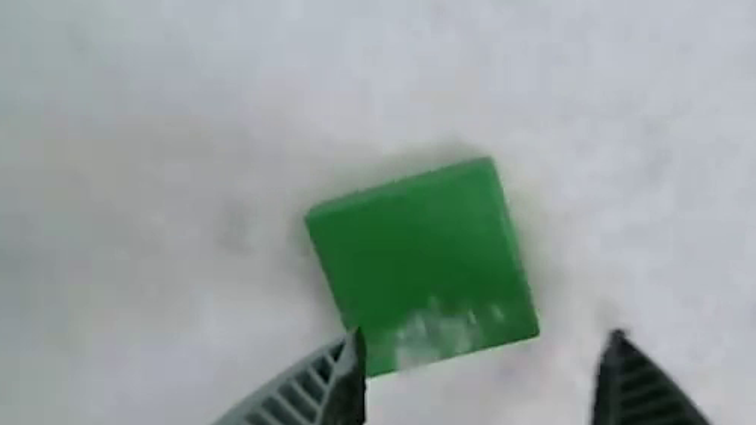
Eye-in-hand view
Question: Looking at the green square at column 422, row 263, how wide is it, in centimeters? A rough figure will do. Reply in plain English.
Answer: The green square at column 422, row 263 measures 4 centimeters across.

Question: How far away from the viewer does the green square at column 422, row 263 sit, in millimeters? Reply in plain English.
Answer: From the lens, the green square at column 422, row 263 is about 128 millimeters away.

